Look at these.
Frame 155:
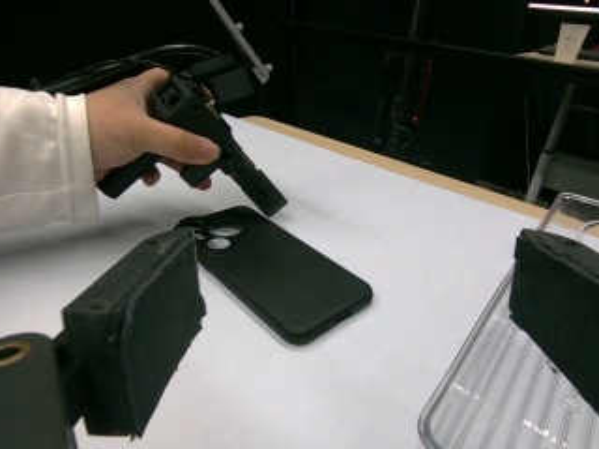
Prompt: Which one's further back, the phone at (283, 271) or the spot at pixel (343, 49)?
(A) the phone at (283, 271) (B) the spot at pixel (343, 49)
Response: (B)

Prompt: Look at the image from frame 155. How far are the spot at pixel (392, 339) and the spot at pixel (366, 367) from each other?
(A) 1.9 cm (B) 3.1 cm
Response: (B)

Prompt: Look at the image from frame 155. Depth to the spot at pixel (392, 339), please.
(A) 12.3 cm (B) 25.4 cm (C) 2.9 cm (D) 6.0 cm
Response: (B)

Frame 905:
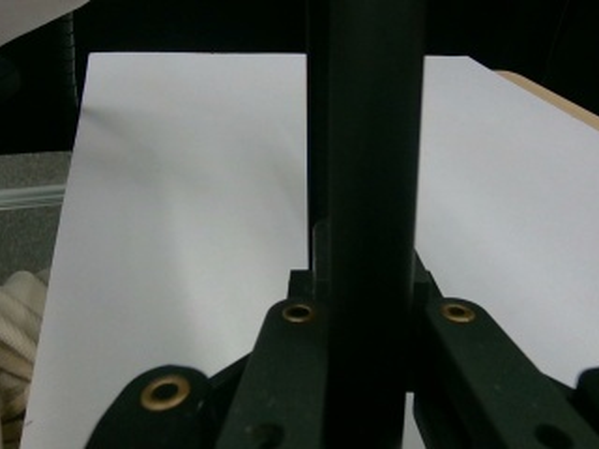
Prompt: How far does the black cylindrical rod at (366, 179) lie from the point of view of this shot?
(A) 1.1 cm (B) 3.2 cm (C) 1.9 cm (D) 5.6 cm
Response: (D)

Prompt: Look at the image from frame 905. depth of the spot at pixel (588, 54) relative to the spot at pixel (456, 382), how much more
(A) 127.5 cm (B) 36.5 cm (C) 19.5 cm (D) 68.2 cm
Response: (A)

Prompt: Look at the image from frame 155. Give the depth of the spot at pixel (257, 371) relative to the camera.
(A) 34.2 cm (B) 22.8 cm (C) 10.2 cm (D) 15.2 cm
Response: (B)

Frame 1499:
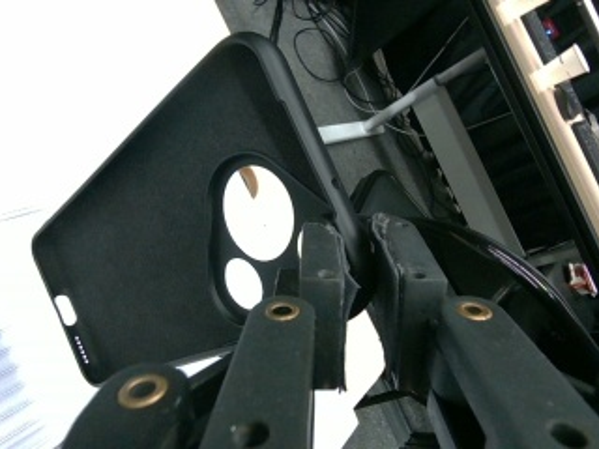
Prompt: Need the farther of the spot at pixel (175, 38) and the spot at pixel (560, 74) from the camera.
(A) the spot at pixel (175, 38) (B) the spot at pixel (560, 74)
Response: (B)

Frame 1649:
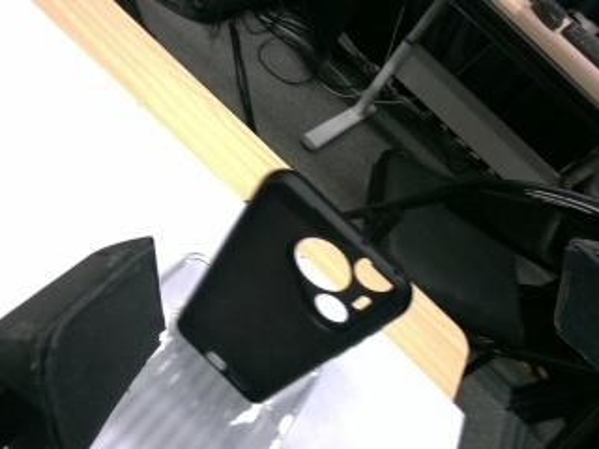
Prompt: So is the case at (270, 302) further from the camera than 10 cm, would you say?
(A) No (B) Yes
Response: (B)

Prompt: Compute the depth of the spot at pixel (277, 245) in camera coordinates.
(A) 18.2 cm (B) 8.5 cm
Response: (A)

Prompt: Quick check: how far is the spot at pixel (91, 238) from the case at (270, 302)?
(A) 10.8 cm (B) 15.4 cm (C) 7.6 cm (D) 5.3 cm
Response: (B)

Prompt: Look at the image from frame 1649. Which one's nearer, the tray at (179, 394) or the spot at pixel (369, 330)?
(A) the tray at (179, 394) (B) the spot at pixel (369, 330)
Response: (B)

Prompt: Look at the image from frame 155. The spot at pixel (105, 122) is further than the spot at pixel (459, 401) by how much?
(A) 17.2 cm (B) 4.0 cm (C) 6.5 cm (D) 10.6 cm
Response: (C)

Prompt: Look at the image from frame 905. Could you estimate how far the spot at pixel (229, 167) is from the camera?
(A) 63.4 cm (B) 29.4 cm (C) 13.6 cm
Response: (B)

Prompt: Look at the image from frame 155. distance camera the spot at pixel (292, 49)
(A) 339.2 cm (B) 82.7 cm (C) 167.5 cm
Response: (C)

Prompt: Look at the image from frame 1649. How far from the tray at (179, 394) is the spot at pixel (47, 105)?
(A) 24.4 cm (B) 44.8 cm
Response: (A)

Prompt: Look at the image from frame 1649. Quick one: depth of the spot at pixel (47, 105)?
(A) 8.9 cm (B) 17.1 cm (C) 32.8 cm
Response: (C)

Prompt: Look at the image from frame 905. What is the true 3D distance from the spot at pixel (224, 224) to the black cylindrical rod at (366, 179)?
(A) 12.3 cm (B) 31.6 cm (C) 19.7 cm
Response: (C)

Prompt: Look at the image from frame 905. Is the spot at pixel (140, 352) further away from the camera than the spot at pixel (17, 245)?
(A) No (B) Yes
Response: (A)

